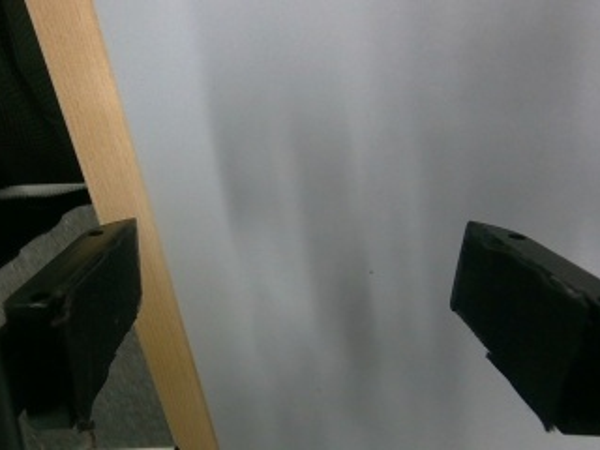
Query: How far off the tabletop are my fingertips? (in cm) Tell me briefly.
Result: The tool tip's height over the tabletop is 4.2 centimetres.
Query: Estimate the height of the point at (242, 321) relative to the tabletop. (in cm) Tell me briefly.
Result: Relative to the tabletop, the height of the point at (242, 321) is 0.0 centimetres.
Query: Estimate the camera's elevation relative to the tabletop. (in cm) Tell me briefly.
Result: The camera is 14.7 centimetres above the tabletop.
